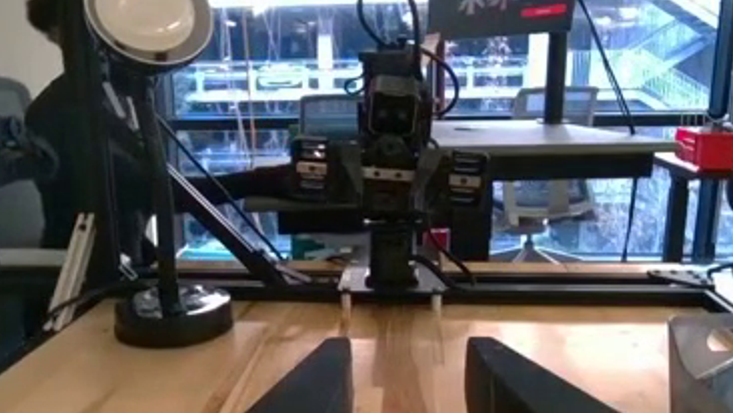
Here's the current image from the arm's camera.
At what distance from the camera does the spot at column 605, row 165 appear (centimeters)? 125.8
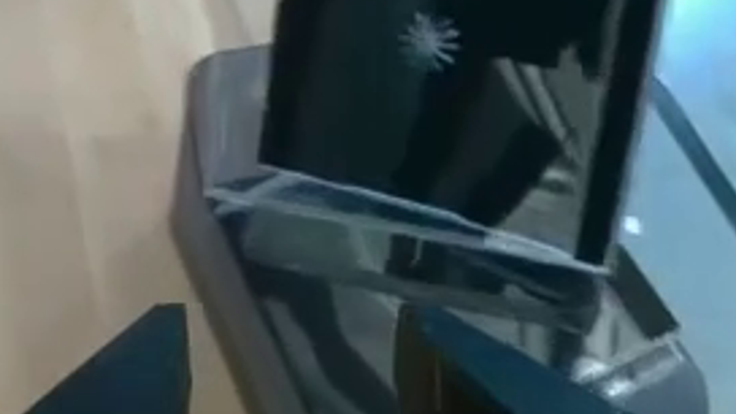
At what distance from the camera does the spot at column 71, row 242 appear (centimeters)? 36.2
